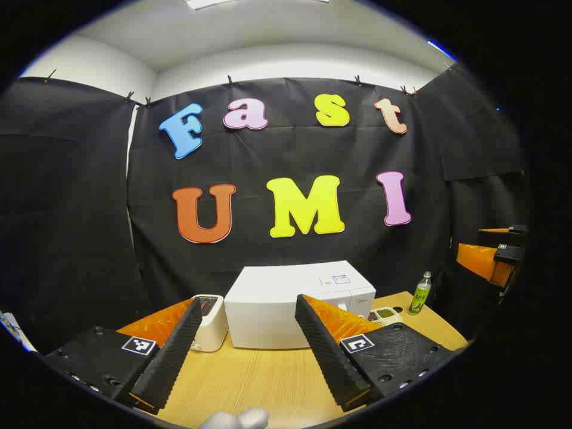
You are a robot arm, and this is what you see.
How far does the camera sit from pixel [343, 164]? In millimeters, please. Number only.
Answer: 842
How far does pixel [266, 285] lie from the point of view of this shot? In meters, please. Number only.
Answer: 0.493
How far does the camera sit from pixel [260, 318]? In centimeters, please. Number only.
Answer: 40.7
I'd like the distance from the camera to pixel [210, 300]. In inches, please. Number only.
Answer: 20.4
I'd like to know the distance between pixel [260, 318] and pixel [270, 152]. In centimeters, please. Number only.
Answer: 74.4
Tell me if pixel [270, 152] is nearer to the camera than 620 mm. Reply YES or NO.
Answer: NO
